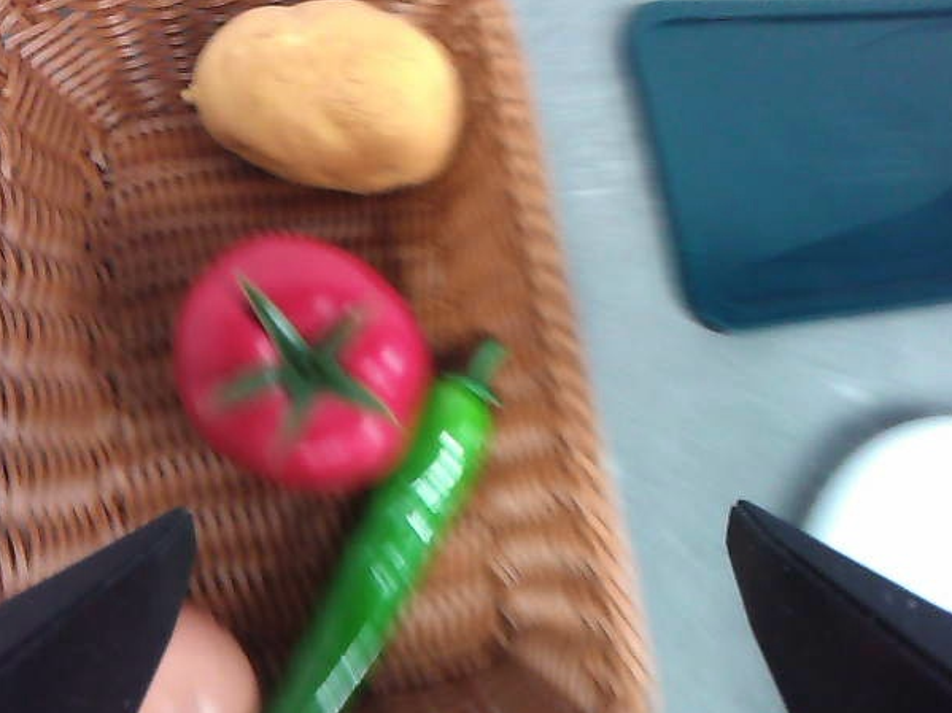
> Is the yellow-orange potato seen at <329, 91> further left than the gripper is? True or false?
True
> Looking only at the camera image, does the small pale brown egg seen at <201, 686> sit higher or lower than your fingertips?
Lower
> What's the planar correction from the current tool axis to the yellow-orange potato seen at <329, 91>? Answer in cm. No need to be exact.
5 cm left and 7 cm up
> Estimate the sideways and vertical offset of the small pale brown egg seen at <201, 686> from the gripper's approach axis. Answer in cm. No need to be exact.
8 cm left and 10 cm down
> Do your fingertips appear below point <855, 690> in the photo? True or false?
False
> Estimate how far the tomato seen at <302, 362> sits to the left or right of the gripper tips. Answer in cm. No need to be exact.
5 cm left
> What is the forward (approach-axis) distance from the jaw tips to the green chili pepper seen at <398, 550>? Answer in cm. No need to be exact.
10 cm
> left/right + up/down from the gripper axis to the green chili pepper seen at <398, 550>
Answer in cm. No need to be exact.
2 cm left and 8 cm down
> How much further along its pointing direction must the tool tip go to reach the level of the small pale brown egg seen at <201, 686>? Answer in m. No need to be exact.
0.07 m
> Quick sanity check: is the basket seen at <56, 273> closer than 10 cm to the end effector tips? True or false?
False
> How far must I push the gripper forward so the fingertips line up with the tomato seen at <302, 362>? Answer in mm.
95 mm
